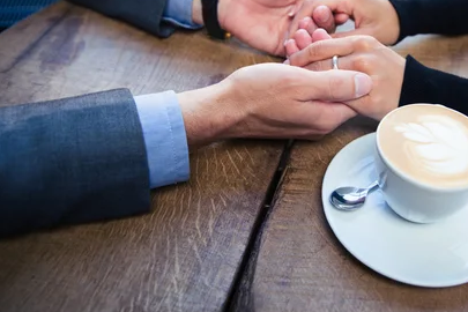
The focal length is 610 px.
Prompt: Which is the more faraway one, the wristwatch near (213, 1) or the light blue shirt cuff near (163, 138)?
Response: In terms of distance to the camera, between the wristwatch near (213, 1) and the light blue shirt cuff near (163, 138) the larger belongs to the wristwatch.

